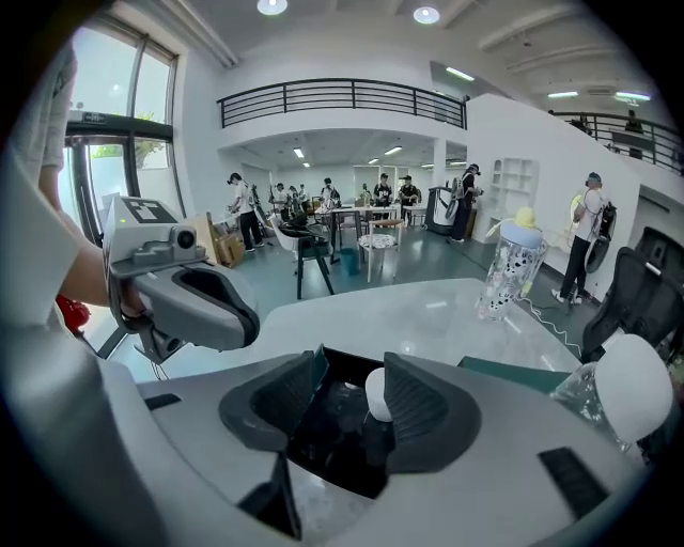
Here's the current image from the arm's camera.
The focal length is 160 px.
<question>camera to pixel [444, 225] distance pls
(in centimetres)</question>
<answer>Maybe 308.2 centimetres.</answer>
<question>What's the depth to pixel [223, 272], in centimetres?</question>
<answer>Roughly 13.4 centimetres.</answer>
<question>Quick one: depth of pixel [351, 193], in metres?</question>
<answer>Roughly 4.516 metres.</answer>
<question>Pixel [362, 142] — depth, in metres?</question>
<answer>Estimated at 3.364 metres.</answer>
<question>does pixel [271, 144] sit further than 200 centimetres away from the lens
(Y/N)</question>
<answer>Y</answer>
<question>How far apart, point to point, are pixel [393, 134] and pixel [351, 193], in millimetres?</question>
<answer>2033 millimetres or so.</answer>
